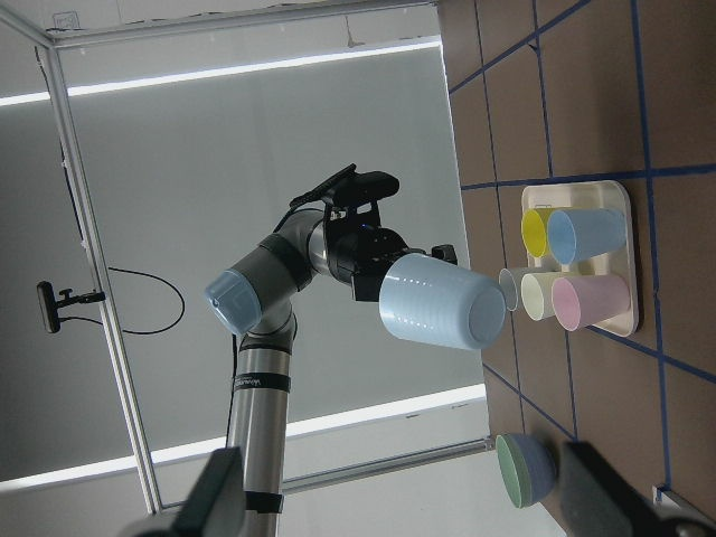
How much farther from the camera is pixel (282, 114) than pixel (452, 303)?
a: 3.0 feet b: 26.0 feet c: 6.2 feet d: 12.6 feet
c: 6.2 feet
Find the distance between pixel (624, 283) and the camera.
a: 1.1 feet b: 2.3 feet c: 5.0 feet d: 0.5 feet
b: 2.3 feet
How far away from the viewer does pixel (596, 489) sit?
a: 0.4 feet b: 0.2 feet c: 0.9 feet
a: 0.4 feet
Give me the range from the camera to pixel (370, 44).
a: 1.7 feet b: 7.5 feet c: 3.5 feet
b: 7.5 feet
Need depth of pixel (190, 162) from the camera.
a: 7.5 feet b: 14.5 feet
a: 7.5 feet
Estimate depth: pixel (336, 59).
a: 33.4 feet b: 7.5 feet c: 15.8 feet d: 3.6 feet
b: 7.5 feet
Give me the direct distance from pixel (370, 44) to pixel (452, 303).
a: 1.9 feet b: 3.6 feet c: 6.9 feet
c: 6.9 feet
